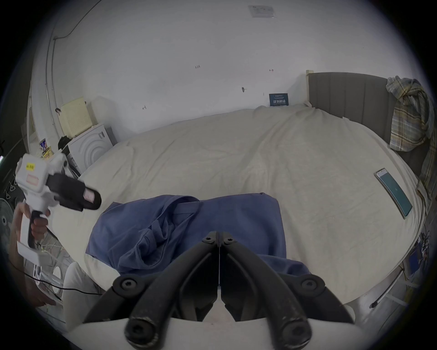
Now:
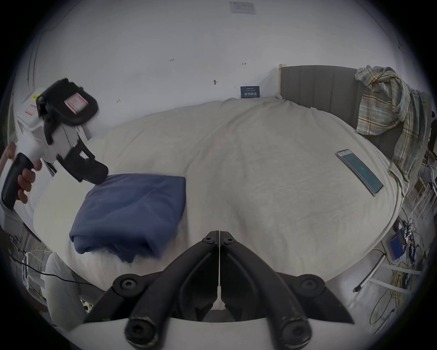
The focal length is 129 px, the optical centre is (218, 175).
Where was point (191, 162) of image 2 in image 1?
[238, 184]
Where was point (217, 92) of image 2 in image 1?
[246, 100]
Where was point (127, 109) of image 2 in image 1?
[153, 116]
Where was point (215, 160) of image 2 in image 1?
[265, 184]
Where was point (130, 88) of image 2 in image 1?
[156, 95]
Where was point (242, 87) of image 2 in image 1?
[270, 95]
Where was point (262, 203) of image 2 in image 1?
[318, 234]
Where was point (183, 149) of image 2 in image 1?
[226, 167]
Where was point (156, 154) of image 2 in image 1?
[195, 170]
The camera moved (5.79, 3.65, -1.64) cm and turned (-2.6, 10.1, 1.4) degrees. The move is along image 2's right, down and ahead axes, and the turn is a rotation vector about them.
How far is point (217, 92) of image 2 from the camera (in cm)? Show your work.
Same point in image 1: (246, 100)
Lens distortion: too large to triangulate
Depth ≈ 100.1 cm
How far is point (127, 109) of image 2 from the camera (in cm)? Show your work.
Same point in image 1: (153, 116)
Lens distortion: too large to triangulate
Depth ≈ 98.8 cm
